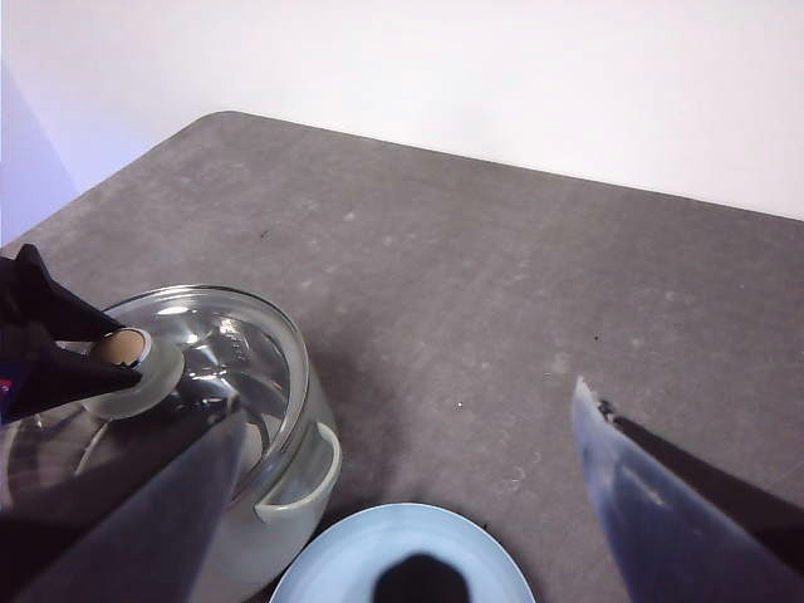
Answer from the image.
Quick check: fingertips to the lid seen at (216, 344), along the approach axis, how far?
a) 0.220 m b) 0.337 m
b) 0.337 m
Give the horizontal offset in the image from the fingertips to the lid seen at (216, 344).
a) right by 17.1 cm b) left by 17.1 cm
b) left by 17.1 cm
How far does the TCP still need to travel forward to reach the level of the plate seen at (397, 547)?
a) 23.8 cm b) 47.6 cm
a) 23.8 cm
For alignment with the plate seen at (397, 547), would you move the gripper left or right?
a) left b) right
a) left
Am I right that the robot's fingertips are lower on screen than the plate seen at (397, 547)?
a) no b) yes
a) no
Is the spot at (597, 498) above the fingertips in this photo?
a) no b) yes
a) no
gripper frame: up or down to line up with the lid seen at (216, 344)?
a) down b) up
a) down
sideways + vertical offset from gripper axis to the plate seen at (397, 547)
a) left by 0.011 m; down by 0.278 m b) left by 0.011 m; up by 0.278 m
a) left by 0.011 m; down by 0.278 m
